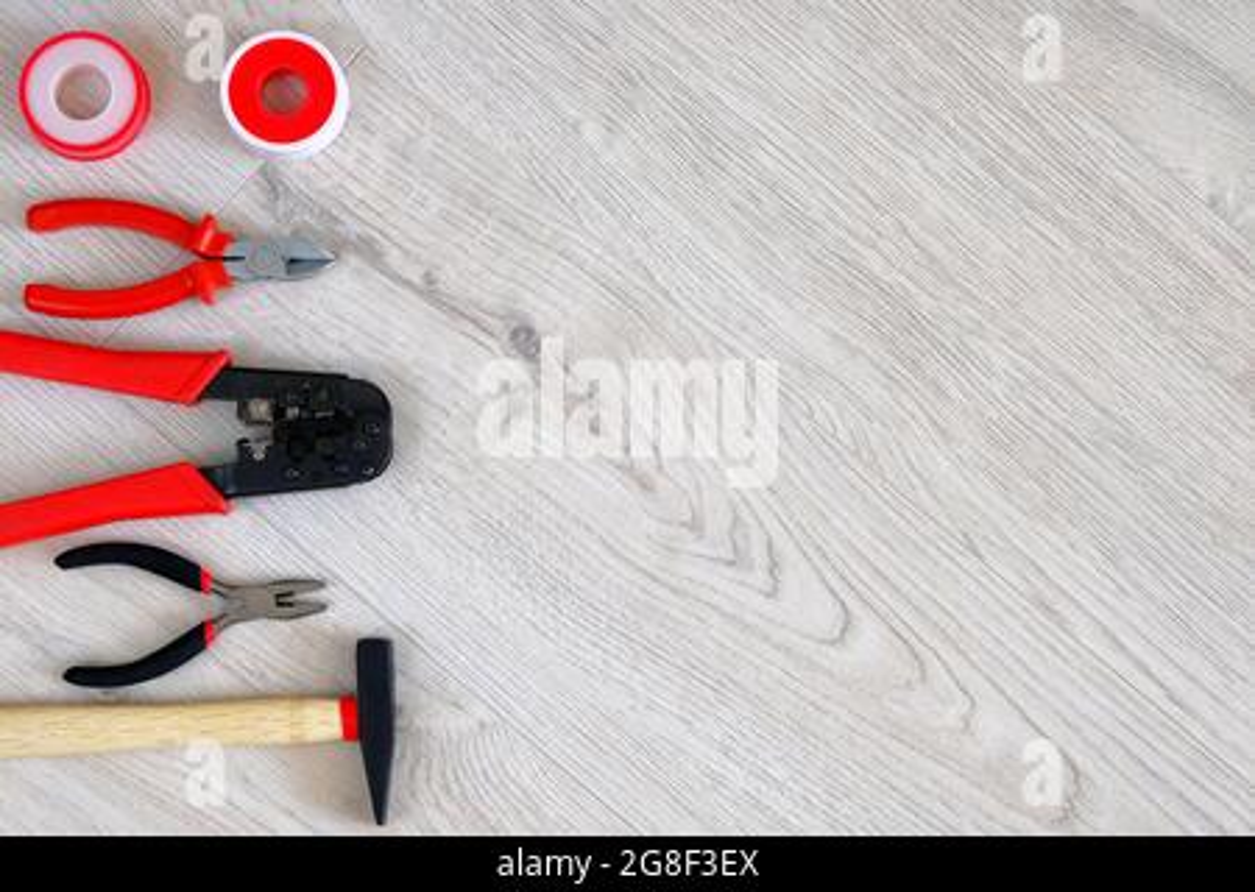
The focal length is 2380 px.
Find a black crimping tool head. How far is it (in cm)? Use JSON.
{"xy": [302, 430], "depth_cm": 119.2}
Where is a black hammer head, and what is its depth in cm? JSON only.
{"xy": [377, 717], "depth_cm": 119.7}
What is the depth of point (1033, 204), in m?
1.246
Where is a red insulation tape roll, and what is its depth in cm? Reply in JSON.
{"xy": [299, 115], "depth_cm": 120.8}
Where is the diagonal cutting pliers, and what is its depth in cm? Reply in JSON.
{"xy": [171, 285], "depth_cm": 119.6}
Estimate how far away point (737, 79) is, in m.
1.244
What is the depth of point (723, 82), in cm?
124.4
